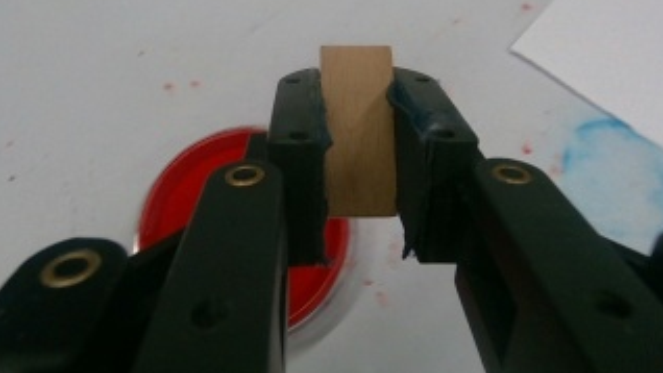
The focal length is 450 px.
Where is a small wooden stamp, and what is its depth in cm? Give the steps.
Pixel: (361, 126)
Edge pixels: (355, 46), (360, 214)
Span in pixels = sqrt((360 - 355)^2 + (214 - 46)^2) = 168 px
Real span: about 4.1 cm
Distance = focal length * real span / span in pixels = 450 * 4.1 / 168 = 11.0 cm
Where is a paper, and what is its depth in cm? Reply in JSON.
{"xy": [661, 44], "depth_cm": 19.9}
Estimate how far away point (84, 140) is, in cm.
19.4
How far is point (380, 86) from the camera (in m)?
0.109
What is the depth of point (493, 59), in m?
0.200
